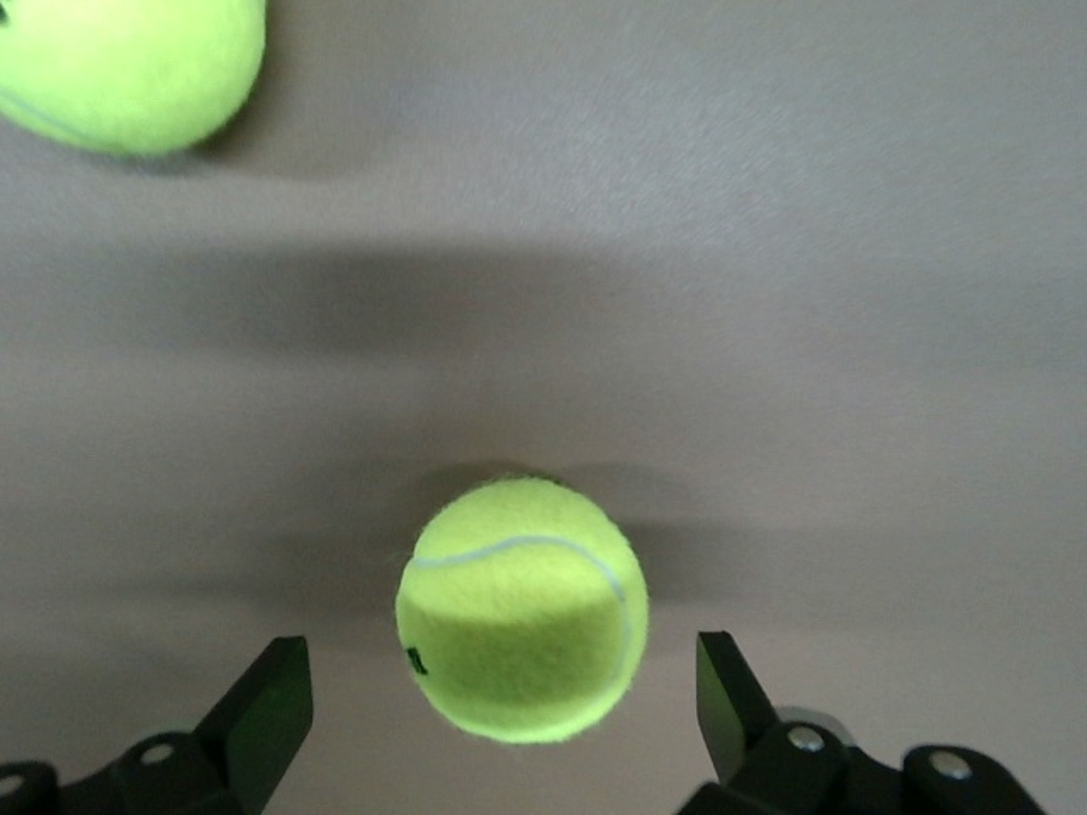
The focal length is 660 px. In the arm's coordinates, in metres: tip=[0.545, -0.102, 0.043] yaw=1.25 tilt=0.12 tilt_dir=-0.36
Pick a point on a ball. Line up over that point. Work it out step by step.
Ball: pixel (525, 610)
Spot straight below the gripper: (503, 649)
Error right in the image ≈ 0.005 m
Error up in the image ≈ 0.015 m
Image right, in the arm's axes = (cos(yaw), sin(yaw)) = (cos(1.25), sin(1.25)) = (0.315, 0.949)
Image up, in the arm's axes = (-sin(yaw), cos(yaw)) = (-0.949, 0.315)
Move = error right × image right + error up × image up = 0.005 × (0.315, 0.949) + 0.015 × (-0.949, 0.315) = (-0.013, 0.009) m
Goal = tip + move = (0.545, -0.102) + (-0.013, 0.009) = (0.532, -0.093) m
Length of the move = √((-0.013)² + 0.009²) = 0.016 m
Lined up to begin with (within 0.02 m)? 0.016 < 0.02, so yes
